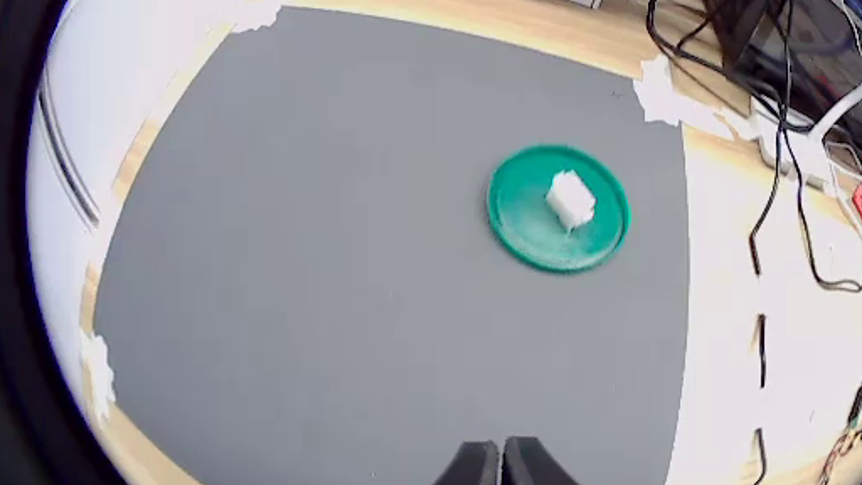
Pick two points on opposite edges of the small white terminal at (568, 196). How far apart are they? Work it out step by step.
Real size ~ 3.3 cm
Edge pixels: (554, 175), (586, 222)
Apparent size = sqrt((586 - 554)**2 + (222 - 175)**2) = 57 px
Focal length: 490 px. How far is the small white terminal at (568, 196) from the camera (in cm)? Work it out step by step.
Distance = focal length * real size / apparent size = 490 * 3.3 / 57 = 28.4 cm
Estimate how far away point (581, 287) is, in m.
0.26
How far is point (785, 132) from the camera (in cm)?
32.8
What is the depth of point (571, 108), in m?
0.34
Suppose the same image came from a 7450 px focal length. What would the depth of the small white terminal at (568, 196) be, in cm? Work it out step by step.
Distance = focal length * real size / apparent size = 7450 * 3.3 / 57 = 431.3 cm
